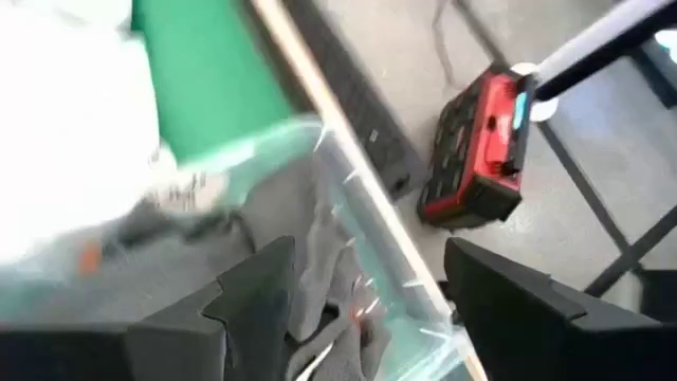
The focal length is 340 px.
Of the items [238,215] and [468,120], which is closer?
[238,215]

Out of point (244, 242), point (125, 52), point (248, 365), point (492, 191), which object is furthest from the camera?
point (492, 191)

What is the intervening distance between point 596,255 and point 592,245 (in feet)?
0.15

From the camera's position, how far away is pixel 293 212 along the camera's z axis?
220 mm

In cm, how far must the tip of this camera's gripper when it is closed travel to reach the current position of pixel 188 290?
12.5

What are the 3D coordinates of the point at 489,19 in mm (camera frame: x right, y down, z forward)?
(733, -867, 1713)

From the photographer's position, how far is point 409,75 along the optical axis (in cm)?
149.5

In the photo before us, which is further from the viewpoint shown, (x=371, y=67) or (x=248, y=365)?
(x=371, y=67)

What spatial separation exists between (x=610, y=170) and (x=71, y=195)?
2.04 meters

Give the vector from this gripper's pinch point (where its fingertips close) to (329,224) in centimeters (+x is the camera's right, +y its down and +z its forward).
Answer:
(-1.9, 0.2, 11.0)

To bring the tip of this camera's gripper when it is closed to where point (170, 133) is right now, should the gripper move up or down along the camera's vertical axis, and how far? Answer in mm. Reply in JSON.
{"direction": "up", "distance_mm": 78}

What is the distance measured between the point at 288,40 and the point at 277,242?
363mm

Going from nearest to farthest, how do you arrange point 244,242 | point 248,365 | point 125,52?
1. point 248,365
2. point 244,242
3. point 125,52

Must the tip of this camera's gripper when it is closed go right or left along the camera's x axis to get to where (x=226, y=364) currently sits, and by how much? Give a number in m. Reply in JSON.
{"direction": "left", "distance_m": 0.030}

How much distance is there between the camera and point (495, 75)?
43.58 inches

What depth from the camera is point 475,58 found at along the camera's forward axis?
1618mm

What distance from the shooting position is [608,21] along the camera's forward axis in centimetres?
121.3

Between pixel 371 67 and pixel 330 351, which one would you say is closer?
pixel 330 351

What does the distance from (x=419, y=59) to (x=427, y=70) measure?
0.201ft

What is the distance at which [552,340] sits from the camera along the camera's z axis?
6.1 centimetres

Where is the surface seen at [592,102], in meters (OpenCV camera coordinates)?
(1.280, -0.463, 1.746)

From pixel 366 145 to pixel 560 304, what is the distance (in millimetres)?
602

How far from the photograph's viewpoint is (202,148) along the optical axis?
353mm

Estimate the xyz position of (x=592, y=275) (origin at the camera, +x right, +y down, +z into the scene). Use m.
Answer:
(1.063, 0.354, 1.451)

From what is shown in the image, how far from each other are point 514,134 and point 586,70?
0.64 m

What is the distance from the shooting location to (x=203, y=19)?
1.288ft

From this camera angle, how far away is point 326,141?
0.807 feet
